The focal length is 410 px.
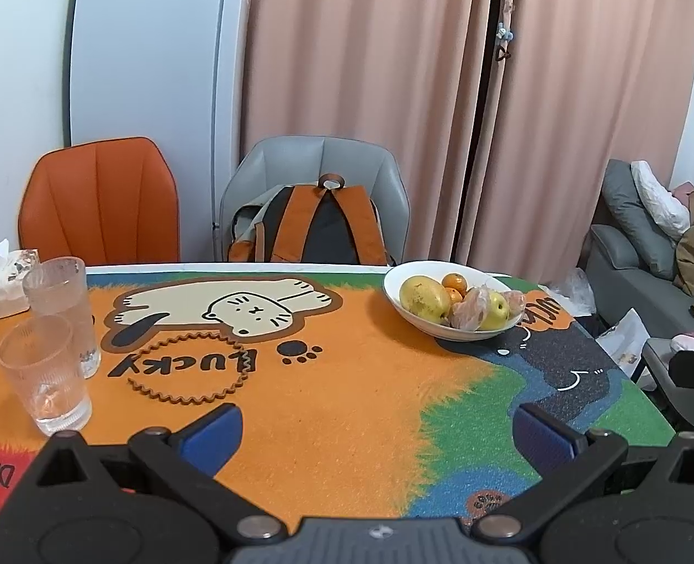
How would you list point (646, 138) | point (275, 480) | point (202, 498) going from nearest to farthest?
1. point (202, 498)
2. point (275, 480)
3. point (646, 138)

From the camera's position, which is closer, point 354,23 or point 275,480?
point 275,480

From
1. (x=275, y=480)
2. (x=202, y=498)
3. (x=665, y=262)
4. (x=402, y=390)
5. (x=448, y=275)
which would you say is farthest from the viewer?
(x=665, y=262)

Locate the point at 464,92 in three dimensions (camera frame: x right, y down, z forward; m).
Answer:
(0.476, -0.806, 1.551)

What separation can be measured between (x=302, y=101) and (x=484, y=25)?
825mm

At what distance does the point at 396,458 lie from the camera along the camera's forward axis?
0.350 meters

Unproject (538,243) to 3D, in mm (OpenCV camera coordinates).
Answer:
(985, -212, 1958)

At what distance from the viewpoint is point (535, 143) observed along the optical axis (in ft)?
5.542

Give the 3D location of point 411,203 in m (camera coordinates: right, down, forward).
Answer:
(0.285, -0.352, 1.799)

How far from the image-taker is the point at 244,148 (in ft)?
5.147

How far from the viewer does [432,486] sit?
12.68 inches

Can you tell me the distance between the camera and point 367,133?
161.4 centimetres

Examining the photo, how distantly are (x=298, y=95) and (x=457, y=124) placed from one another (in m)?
0.676

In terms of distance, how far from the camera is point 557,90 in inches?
61.90

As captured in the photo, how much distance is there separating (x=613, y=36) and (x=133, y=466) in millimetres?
2313

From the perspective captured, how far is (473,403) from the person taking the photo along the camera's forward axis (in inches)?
16.61

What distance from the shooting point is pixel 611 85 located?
62.50 inches

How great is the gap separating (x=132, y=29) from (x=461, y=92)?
1281 millimetres

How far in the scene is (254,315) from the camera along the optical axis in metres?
0.542

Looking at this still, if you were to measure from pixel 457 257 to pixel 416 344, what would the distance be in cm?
148.7

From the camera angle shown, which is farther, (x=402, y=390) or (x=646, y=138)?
(x=646, y=138)

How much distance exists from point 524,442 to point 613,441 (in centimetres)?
4.4

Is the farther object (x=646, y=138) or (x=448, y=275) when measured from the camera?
(x=646, y=138)
